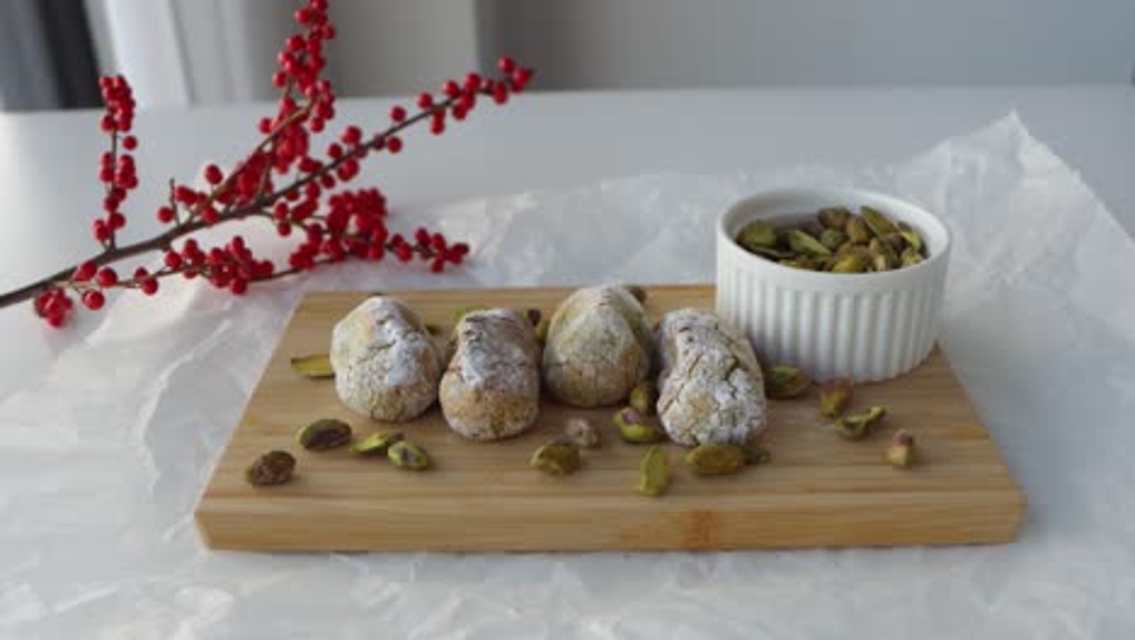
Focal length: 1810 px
Actual length of the wooden cutting board at (605,476), please. Measure in centimetres.

27.8 cm

Teleop here, how wide is the amaretti cookie at (709,381) so I can set the jaws? Measure in centimetres.

3.8 cm

Please work out how wide the white ceramic ramekin at (833,301) is. Measure in centimetres.

8.6 cm

Range to the amaretti cookie at (709,381)? Measure in centimetres.

64.7 cm

